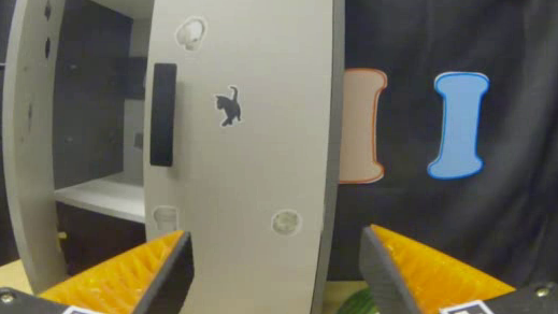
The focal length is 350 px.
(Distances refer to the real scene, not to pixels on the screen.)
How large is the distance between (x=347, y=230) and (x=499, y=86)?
0.611 metres

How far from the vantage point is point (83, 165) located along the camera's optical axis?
26.01 inches

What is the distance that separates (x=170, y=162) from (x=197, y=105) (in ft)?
0.331

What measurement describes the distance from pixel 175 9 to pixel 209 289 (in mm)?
516

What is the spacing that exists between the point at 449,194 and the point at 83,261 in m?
0.935

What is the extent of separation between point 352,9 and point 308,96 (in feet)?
1.547

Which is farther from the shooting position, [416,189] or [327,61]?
[416,189]

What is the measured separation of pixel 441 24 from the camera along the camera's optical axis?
0.762m

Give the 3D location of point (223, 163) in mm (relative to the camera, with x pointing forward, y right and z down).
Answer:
(494, -80, 13)

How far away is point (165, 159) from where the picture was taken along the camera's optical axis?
0.468 m

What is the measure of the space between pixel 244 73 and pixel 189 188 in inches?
8.26

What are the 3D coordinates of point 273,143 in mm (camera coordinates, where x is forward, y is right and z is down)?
(486, -7, -21)

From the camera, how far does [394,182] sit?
0.881m

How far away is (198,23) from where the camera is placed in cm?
45.7

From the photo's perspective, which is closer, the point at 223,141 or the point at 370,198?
the point at 223,141

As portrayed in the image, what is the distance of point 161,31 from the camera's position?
18.16 inches

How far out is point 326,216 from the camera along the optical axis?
506mm

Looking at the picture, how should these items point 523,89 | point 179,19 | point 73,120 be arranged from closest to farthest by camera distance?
point 179,19 < point 73,120 < point 523,89

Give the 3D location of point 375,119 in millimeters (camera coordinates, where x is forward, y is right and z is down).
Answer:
(843, 245, -101)

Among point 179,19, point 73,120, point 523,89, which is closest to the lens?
point 179,19

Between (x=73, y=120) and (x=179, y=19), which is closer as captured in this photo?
(x=179, y=19)

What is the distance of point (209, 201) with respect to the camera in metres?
0.507

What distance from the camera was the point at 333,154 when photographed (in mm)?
488
